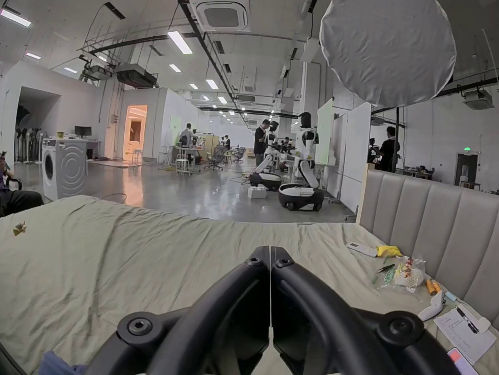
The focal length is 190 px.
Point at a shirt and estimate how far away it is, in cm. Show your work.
Position in the image: (259, 147)
Edge pixels: (259, 127), (259, 153)
Size in the image = 153 − 127 = 26 px
True size ≈ 67.1 cm
Depth = focal length × true size / size in the image = 190 × 67.1 / 26 = 490.3 cm
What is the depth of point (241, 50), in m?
6.285
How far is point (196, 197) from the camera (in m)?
3.224
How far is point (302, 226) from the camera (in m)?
1.021
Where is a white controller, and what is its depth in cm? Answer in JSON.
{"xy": [369, 251], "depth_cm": 69.6}
